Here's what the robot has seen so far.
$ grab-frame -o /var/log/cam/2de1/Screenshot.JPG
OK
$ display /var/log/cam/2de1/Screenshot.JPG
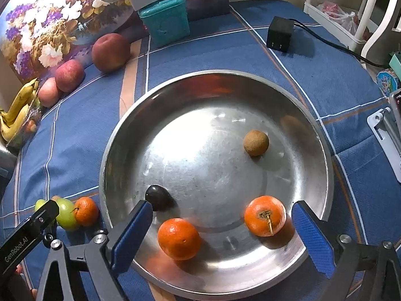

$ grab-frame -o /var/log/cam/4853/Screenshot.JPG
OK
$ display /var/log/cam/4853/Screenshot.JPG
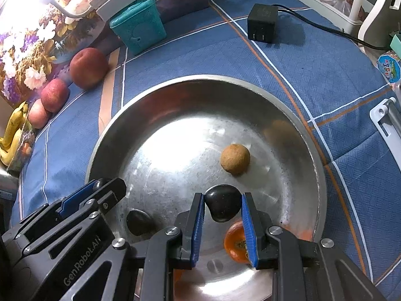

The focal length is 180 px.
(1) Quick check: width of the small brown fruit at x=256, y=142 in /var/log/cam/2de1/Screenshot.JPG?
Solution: The small brown fruit at x=256, y=142 in /var/log/cam/2de1/Screenshot.JPG measures 1.0 inches across.
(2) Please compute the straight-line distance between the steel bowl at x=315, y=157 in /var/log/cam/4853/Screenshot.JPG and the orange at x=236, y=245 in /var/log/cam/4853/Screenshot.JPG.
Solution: The 3D distance between the steel bowl at x=315, y=157 in /var/log/cam/4853/Screenshot.JPG and the orange at x=236, y=245 in /var/log/cam/4853/Screenshot.JPG comes to 3.5 inches.
